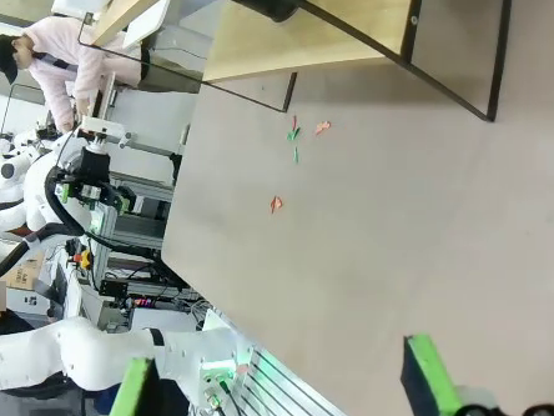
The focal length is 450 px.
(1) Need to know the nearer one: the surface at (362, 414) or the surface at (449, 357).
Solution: surface at (449, 357)
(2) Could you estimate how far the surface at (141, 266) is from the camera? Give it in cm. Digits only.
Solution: 282.4
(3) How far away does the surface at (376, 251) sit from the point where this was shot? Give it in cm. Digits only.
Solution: 62.9
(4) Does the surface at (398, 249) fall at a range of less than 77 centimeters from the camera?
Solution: Yes
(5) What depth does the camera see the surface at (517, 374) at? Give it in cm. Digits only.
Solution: 40.1
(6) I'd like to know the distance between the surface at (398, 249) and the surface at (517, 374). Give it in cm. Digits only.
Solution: 23.8
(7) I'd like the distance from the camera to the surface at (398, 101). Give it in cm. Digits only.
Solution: 63.0
